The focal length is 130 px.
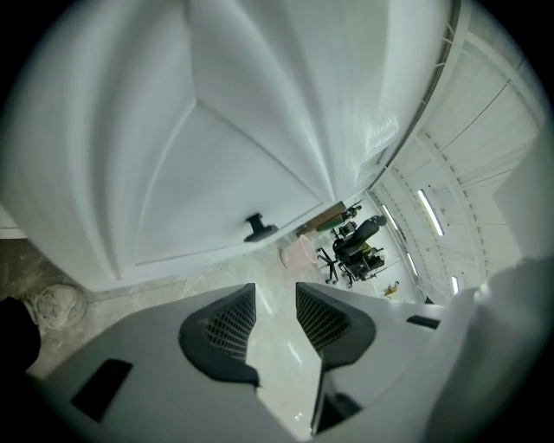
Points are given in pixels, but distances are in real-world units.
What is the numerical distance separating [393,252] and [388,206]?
211.9 cm

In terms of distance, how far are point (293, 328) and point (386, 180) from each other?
536.1cm

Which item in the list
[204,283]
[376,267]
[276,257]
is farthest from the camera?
[376,267]

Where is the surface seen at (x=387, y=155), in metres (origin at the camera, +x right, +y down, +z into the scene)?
(2.819, -1.695, 2.529)

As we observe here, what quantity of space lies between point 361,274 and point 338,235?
325.8 cm

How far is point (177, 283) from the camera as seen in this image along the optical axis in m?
0.426

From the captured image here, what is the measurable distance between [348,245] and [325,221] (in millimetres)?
505

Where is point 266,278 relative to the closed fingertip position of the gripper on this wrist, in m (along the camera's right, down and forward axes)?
(-0.078, 0.341, 0.766)

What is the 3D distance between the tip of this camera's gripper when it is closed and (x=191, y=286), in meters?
0.559

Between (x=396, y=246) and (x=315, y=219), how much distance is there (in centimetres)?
593.8

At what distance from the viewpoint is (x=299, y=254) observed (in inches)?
41.76

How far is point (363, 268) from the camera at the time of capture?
2623 millimetres

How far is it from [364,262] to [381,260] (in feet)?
4.598

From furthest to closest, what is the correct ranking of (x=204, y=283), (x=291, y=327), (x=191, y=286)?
1. (x=291, y=327)
2. (x=204, y=283)
3. (x=191, y=286)

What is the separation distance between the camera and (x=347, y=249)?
1692 mm

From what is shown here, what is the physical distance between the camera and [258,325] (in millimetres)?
601

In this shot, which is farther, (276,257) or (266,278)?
(276,257)

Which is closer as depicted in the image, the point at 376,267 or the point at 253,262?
the point at 253,262

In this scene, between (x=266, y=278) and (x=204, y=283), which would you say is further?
(x=266, y=278)

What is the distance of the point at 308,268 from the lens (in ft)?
5.039

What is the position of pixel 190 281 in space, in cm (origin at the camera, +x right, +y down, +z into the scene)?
(-36.6, 25.7, 47.8)

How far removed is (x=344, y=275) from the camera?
291.3cm

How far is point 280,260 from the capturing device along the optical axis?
115.4 cm

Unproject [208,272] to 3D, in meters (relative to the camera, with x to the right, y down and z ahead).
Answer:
(-0.329, 0.244, 0.573)

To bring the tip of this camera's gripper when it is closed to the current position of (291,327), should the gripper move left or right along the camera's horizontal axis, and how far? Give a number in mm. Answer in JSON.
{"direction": "right", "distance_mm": 97}

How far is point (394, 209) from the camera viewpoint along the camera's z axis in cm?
433.1
